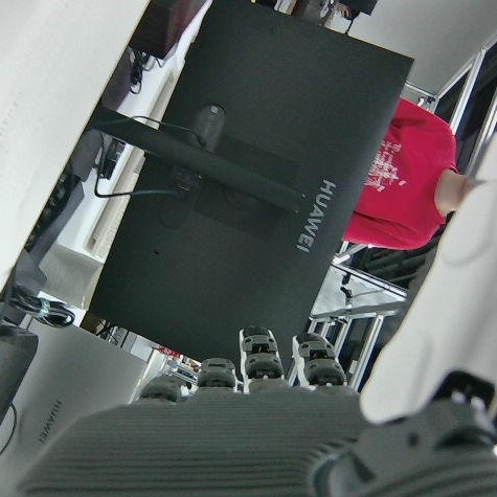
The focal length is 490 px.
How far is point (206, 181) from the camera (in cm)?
70.3
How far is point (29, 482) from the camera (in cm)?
8.1
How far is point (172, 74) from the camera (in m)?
1.004
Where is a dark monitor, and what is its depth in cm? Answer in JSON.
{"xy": [212, 262], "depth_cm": 69.8}
